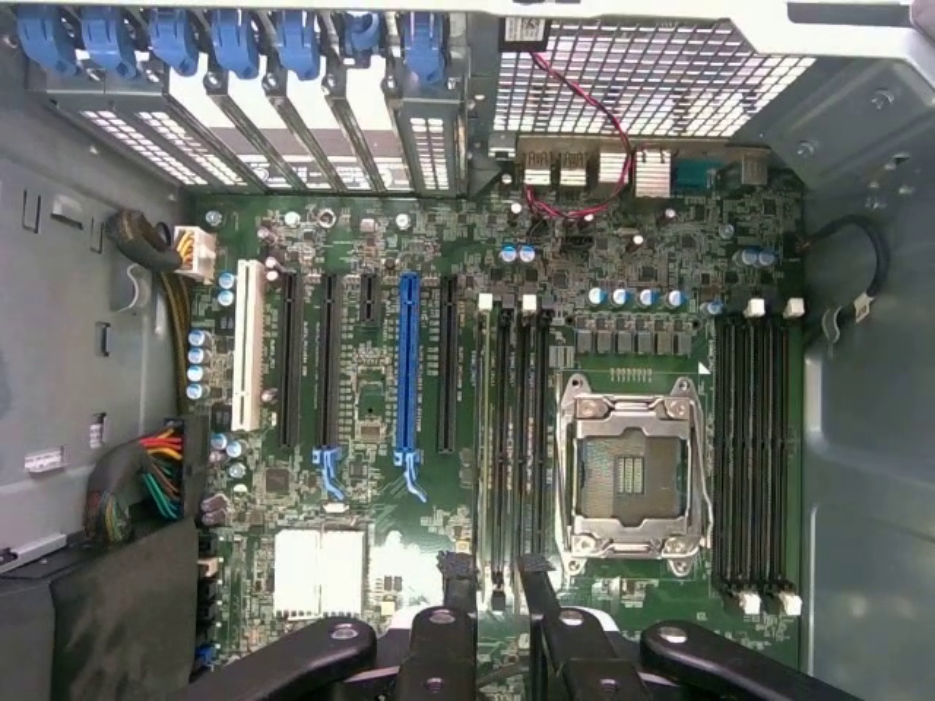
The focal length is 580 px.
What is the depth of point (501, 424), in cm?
30.2
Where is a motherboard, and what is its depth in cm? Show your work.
Location: (485, 380)
Edge pixels: (212, 425), (801, 419)
Size in the image = √((801 - 212)² + (425 - 419)²) = 589 px
True size ≈ 31.1 cm
Depth = focal length × true size / size in the image = 580 × 31.1 / 589 = 30.6 cm
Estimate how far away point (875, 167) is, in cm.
22.7
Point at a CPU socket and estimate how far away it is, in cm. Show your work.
Location: (631, 495)
Edge pixels: (631, 558), (636, 395)
Size in the image = √((636 - 631)² + (558 - 395)²) = 163 px
True size ≈ 8.4 cm
Depth = focal length × true size / size in the image = 580 × 8.4 / 163 = 29.9 cm
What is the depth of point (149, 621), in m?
0.24
